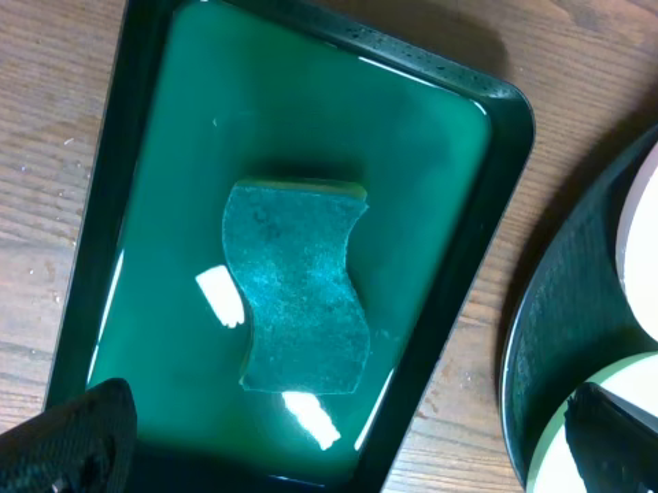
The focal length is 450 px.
> Distance of the surface at <566, 334> relative to the surface at <436, 84>? I need it in centimeters. A rough figure will do. Return JSON.
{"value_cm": 18}
> Can you see the black tray? Return JSON.
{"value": true}
> Give the pixel coordinates of the rectangular green tray. Return JSON.
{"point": [499, 152]}
> 60 centimetres — is the surface at <529, 243> closer than that to the camera? Return JSON.
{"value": true}
